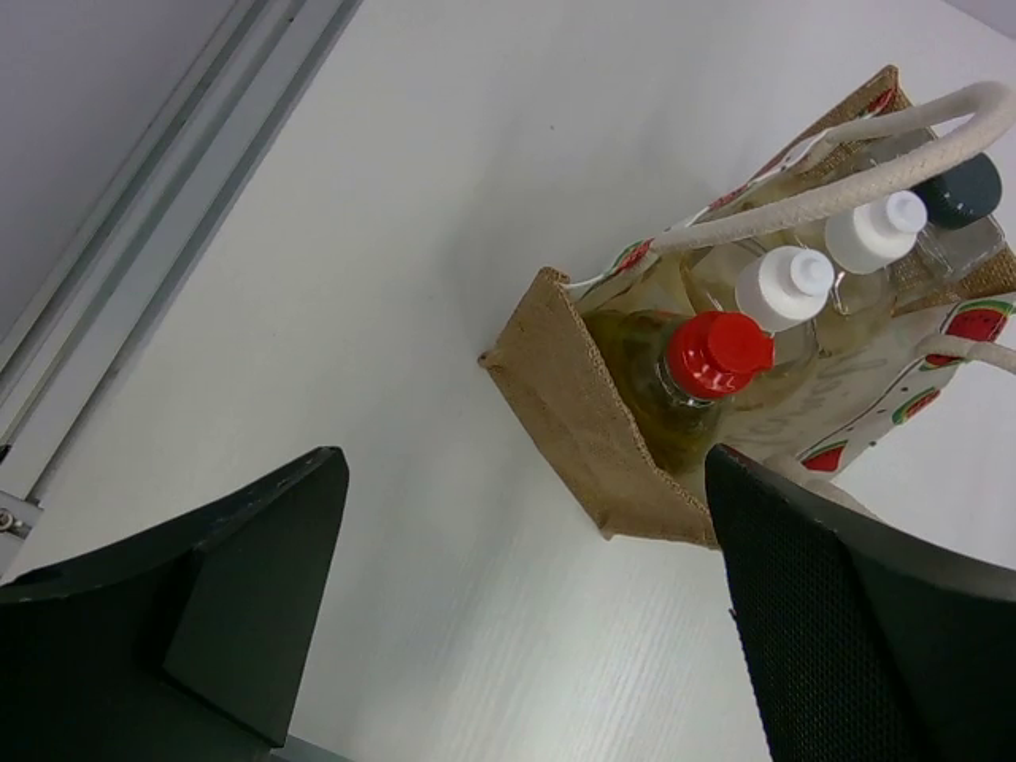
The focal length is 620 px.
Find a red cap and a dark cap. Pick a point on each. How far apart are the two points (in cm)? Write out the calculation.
Red cap: pixel (718, 350), depth ~ 20.7 cm
Dark cap: pixel (961, 197), depth ~ 26.0 cm
Offset across the image ~ 13.9 cm
Depth offset = 26.0 - 20.7 = 5.3 cm
Total distance = sqrt(offset across the image**2 + depth offset**2) = sqrt(13.9**2 + 5.3**2) = 14.9 cm
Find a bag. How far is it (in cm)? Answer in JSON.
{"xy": [545, 364], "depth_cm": 30.6}
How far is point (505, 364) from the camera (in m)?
0.366
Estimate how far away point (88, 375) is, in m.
0.369
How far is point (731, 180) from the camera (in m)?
0.461
